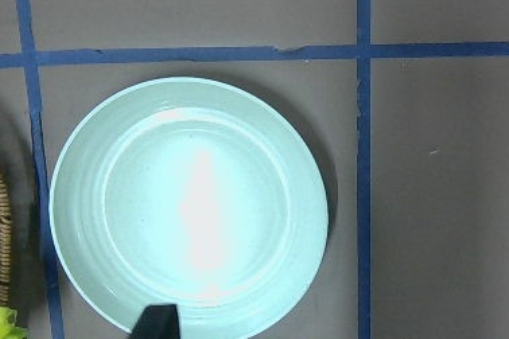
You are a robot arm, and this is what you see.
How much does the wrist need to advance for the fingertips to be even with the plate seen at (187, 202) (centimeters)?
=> 29.4 cm
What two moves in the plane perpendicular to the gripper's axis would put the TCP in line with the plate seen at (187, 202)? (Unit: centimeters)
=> Left: 11.7 cm, then down: 5.2 cm
